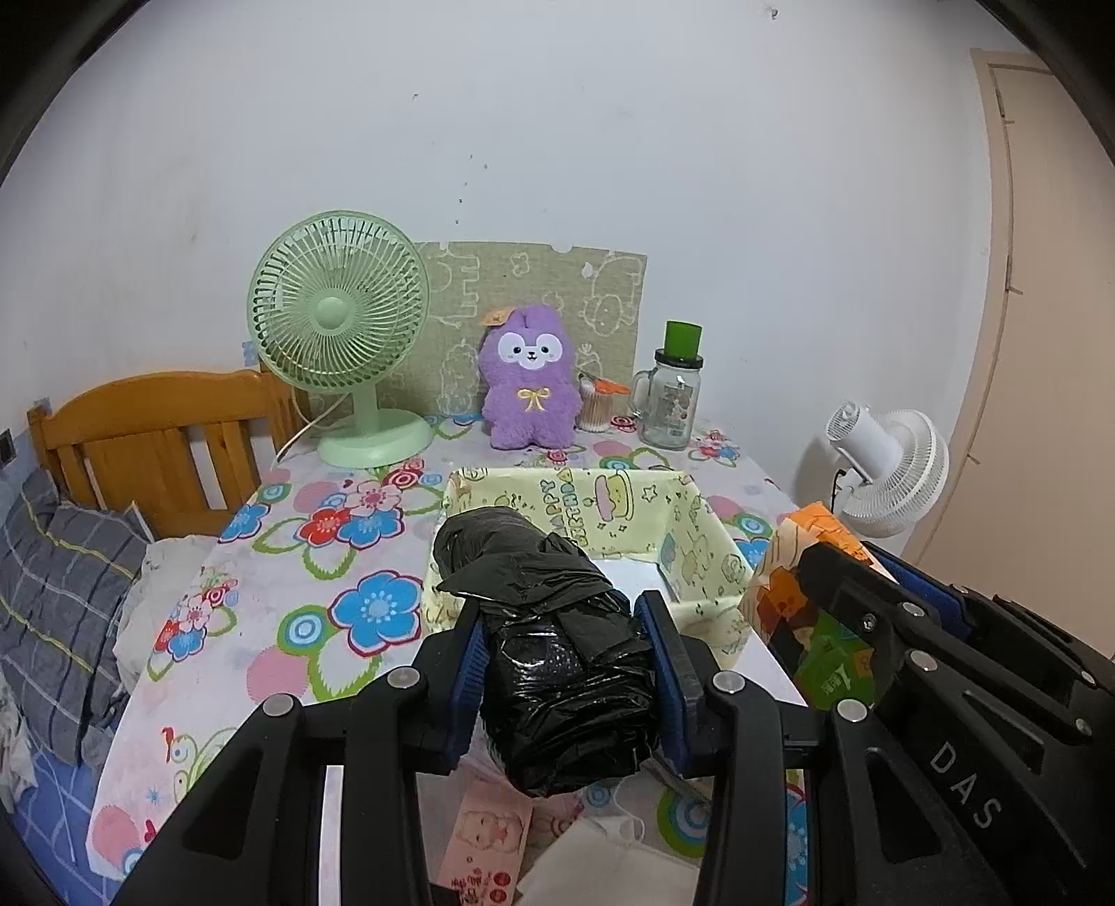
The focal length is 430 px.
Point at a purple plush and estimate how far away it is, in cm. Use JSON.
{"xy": [530, 377], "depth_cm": 56.6}
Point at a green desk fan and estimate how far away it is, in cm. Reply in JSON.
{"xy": [342, 335], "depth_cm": 39.4}
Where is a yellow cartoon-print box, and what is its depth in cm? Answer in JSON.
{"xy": [690, 509], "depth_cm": 32.5}
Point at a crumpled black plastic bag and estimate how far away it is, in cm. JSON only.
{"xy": [558, 642], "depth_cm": 9.3}
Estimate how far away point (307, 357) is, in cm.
39.8
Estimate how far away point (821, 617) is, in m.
0.125
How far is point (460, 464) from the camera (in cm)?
53.9
